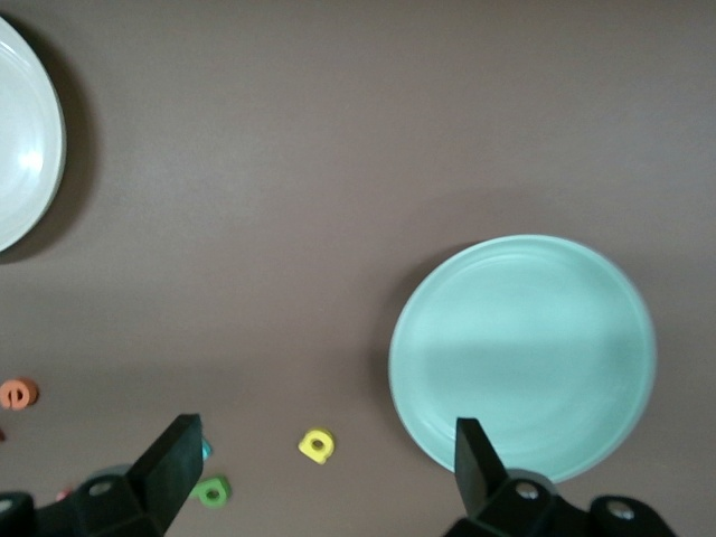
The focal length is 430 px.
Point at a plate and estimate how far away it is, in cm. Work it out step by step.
Pixel: (526, 336)
Opposite edges: (391, 340), (653, 370)
Apparent size = sqrt((653 - 391)^2 + (370 - 340)^2) = 264 px
Actual size: about 20.0 cm
Depth = focal length * actual size / apparent size = 430 * 20.0 / 264 = 32.6 cm
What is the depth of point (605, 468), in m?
0.360
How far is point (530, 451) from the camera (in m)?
0.350
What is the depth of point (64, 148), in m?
0.324
